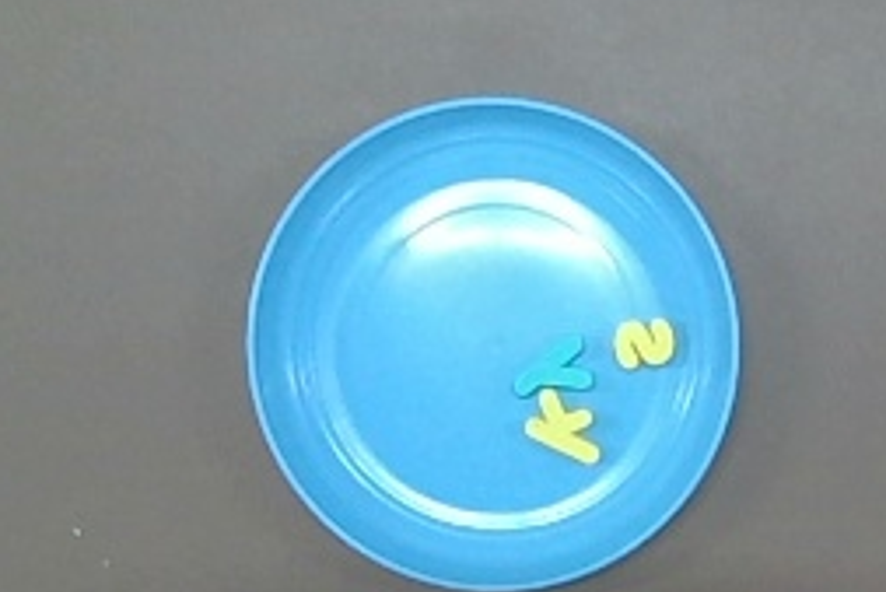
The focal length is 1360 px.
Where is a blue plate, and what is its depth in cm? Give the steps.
Location: (495, 331)
Endpoints: (493, 99), (493, 590)
Size in pixels = 590 − 99 = 491 px
True size ≈ 19.7 cm
Depth = focal length × true size ÷ size in pixels = 1360 × 19.7 ÷ 491 = 54.6 cm
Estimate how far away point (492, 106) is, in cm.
53.4
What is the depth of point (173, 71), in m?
0.559
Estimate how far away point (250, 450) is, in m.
0.574
